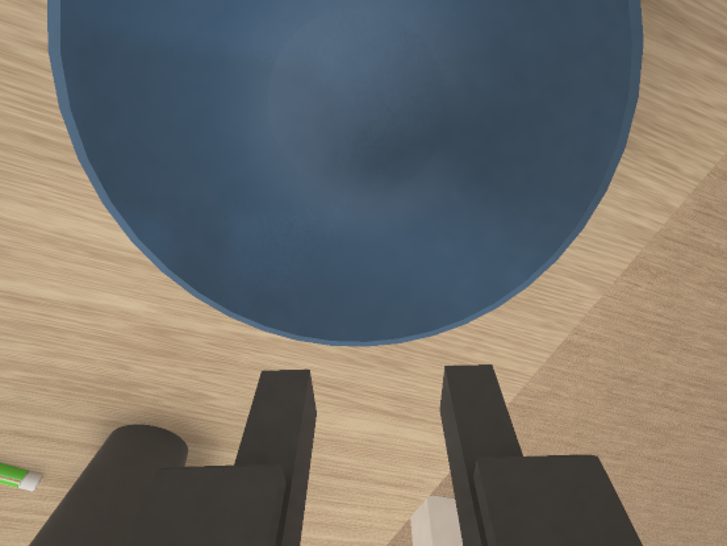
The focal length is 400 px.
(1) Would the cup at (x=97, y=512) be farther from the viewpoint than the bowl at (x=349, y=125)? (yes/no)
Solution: yes
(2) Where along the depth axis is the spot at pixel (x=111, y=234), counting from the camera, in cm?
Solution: 20.0 cm
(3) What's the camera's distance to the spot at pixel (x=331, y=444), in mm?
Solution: 305 mm
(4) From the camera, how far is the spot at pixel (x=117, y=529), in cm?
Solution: 23.2 cm
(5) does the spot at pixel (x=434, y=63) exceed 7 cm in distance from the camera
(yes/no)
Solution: yes
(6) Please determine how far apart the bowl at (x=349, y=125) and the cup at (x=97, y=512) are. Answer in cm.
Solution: 25.5 cm
